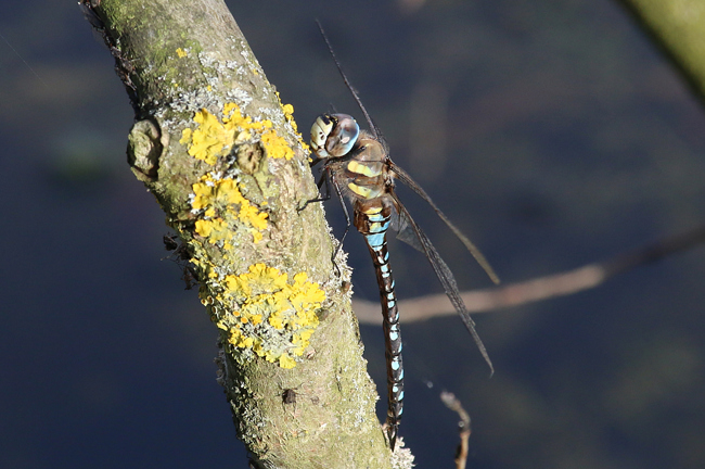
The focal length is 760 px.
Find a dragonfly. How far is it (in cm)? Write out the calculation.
Pixel: (381, 214)
Edges: (319, 25), (394, 445)
Size in the image = √((394 − 319)² + (445 − 25)²) = 427 px
Physical size ≈ 8.7 cm
Depth = focal length × physical size ÷ size in the image = 760 × 8.7 ÷ 427 = 15.5 cm
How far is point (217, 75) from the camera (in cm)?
10.3
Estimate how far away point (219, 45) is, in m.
0.10
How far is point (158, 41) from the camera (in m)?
0.10
